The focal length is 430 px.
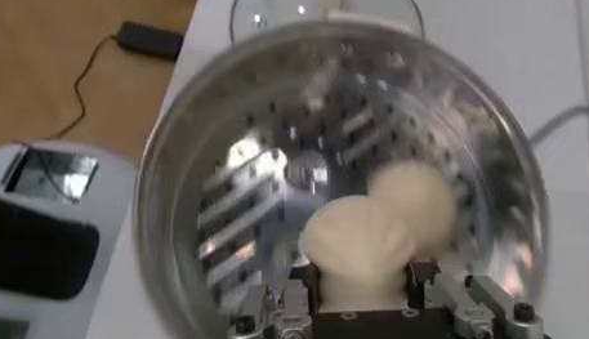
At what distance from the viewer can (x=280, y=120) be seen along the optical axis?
0.394 metres

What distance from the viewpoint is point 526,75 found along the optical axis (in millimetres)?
594

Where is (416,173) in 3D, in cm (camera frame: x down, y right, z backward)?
(0.3, 9.9, -33.3)

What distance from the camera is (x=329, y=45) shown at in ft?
1.180

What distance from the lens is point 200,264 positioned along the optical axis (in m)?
0.347

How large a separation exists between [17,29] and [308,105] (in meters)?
1.524

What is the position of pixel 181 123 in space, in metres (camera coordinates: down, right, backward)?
(-0.035, -0.084, -0.330)

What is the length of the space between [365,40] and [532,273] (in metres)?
0.220

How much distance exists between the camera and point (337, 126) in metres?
0.388

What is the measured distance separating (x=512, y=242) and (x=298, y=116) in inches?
8.32

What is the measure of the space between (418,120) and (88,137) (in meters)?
1.249

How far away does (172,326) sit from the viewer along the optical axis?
0.269 metres

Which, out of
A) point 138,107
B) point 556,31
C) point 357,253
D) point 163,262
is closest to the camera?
point 357,253

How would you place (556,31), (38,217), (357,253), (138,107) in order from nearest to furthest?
1. (357,253)
2. (556,31)
3. (38,217)
4. (138,107)

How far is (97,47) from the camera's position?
1.512 m

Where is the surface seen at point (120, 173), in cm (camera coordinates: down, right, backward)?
(1.0, -42.9, -110.9)

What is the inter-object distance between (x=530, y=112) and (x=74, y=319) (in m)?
0.970

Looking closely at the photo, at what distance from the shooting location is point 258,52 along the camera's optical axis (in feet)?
1.144

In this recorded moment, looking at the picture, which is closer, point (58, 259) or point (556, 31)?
point (556, 31)

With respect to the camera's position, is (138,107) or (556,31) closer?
(556,31)

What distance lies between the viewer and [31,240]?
895mm

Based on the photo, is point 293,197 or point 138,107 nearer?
point 293,197

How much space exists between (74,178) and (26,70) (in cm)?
58.9
